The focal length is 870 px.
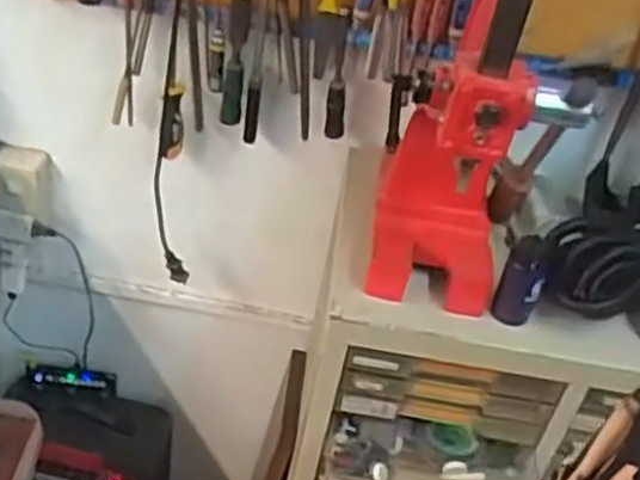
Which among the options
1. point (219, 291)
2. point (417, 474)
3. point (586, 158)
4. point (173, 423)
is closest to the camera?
point (417, 474)

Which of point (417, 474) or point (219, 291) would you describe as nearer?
point (417, 474)

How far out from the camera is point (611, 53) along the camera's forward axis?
42.22 inches

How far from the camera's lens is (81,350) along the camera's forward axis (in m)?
1.507

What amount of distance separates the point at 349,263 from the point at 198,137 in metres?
0.282

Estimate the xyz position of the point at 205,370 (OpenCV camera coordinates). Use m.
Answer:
(-0.204, 0.234, 1.542)

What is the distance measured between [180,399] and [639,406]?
135.3 centimetres

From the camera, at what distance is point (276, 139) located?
118.4 cm

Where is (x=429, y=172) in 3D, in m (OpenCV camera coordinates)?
(0.120, -0.075, 0.999)

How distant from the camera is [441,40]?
1.091 metres

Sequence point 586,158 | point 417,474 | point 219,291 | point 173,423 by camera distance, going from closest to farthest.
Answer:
point 417,474, point 586,158, point 219,291, point 173,423

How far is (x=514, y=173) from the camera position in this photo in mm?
1038

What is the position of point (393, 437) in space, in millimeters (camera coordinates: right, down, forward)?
(85, 234, 1045)

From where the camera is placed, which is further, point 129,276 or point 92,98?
point 129,276

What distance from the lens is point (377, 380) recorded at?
988 mm

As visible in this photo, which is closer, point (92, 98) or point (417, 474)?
point (417, 474)

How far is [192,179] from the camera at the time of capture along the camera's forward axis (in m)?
1.257

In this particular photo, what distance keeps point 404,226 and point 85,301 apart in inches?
26.19

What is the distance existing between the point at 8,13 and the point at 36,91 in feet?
0.366

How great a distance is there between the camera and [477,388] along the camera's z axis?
0.981 m

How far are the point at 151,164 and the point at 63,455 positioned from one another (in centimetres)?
54.8

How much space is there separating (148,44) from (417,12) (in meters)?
0.332

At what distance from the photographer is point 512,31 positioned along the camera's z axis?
88.3 cm
